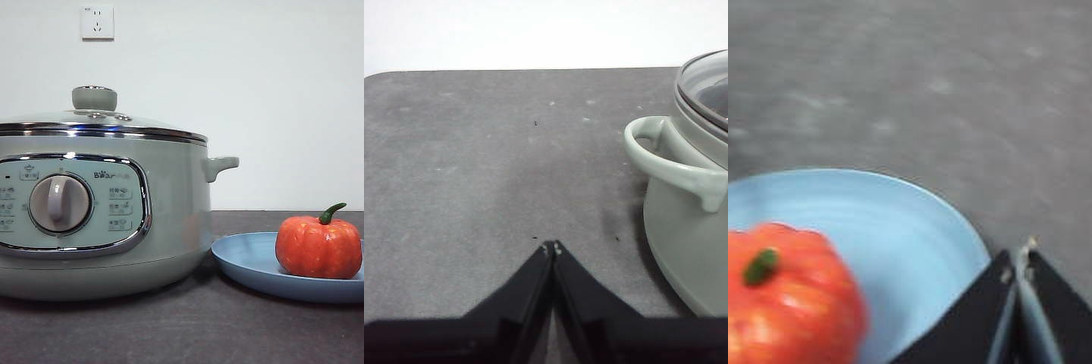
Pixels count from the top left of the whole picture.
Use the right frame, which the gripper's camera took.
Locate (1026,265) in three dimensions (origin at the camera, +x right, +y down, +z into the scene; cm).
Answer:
(2.1, 1.5, 11.9)

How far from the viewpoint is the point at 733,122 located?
1.605ft

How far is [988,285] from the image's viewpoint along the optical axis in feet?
0.362

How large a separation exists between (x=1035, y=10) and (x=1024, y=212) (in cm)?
28.1

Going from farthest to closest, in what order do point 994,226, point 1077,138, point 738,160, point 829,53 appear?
1. point 829,53
2. point 738,160
3. point 1077,138
4. point 994,226

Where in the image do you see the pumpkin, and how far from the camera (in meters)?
(756, 309), 0.263 meters

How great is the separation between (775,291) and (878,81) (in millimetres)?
273

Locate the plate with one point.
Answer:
(903,231)

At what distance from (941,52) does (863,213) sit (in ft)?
0.708

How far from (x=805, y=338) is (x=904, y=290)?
0.266 ft

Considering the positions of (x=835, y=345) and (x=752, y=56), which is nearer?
(x=835, y=345)

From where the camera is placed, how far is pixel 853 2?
647mm

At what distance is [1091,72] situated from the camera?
48.4 cm

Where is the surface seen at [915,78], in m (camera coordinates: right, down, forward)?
(0.004, -0.080, 0.512)

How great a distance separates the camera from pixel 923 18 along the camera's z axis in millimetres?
601

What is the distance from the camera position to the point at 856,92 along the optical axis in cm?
50.3

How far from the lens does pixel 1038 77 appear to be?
0.491 m

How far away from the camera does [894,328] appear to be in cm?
31.6
